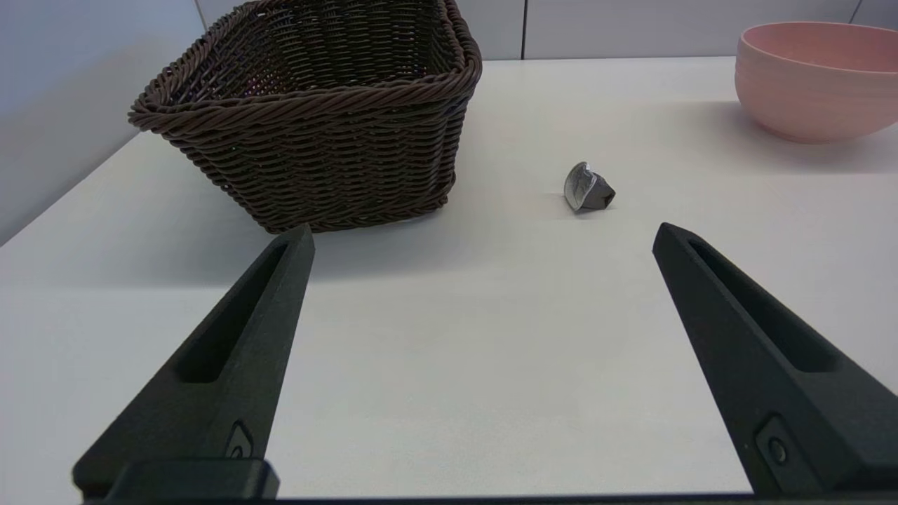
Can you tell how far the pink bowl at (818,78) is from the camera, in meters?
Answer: about 0.337 m
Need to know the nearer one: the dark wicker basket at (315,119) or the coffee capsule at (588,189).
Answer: the dark wicker basket
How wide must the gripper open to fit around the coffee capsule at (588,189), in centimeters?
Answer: about 3.5 cm
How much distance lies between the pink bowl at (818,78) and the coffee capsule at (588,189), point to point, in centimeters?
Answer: about 20.3 cm
